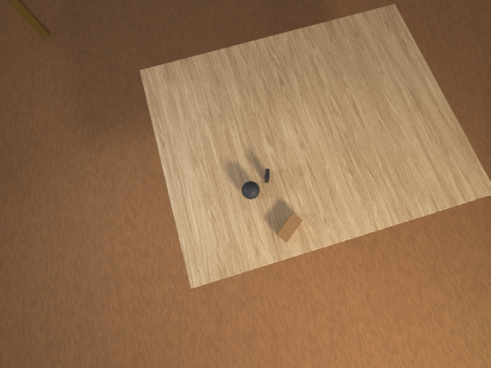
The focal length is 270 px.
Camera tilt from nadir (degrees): 14
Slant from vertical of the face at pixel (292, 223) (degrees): 90
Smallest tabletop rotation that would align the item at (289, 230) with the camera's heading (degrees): 40
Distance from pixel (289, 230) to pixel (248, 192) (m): 0.197
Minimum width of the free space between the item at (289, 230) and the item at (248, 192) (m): 0.135
